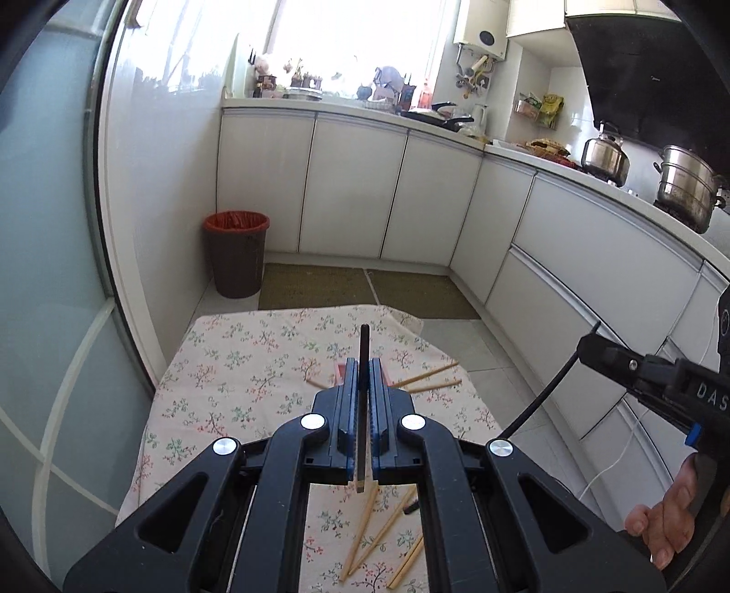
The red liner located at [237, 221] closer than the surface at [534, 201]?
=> no
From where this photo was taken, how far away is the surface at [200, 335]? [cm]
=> Depth: 51.0 centimeters.
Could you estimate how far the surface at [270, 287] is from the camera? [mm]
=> Its depth is about 1159 millimeters.
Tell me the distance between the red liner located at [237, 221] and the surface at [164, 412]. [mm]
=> approx 904 millimeters
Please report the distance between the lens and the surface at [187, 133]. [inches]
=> Maybe 24.2 inches.
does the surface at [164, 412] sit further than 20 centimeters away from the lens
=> yes
